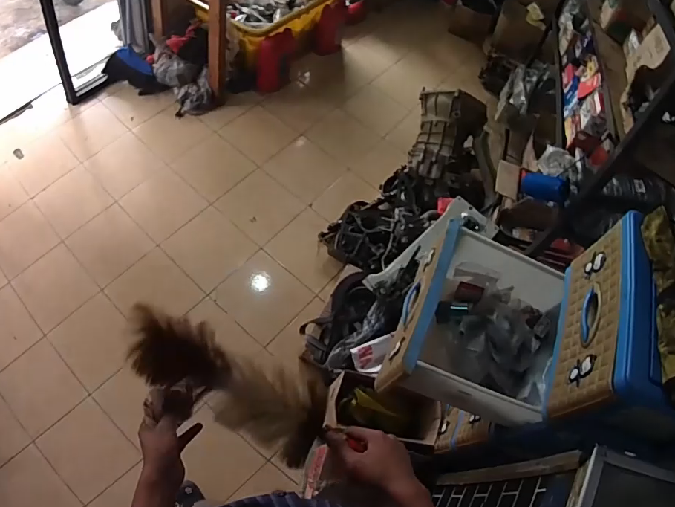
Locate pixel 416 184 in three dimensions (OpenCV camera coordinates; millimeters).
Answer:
(380, -324, 2152)

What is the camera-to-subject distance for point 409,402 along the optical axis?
1.492m

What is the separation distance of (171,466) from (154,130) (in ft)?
6.785

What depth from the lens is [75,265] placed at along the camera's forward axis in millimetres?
1737

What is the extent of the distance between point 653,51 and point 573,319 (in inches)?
36.25

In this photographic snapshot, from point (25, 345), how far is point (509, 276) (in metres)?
1.749

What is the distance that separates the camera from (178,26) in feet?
7.450

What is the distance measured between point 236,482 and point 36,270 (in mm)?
1224

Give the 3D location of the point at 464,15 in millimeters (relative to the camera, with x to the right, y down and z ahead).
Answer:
(1081, -1860, 3228)

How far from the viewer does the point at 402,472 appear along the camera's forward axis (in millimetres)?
552

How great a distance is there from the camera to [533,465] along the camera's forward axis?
2.872 feet

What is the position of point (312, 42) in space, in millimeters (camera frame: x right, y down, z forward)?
(-133, -1291, 2595)

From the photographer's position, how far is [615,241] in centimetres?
85.0

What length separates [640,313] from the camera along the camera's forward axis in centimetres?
68.8

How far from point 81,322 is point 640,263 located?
5.974ft

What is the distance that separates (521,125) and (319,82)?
1.280 meters

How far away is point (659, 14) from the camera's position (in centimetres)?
89.7

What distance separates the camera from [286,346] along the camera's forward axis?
169.1cm
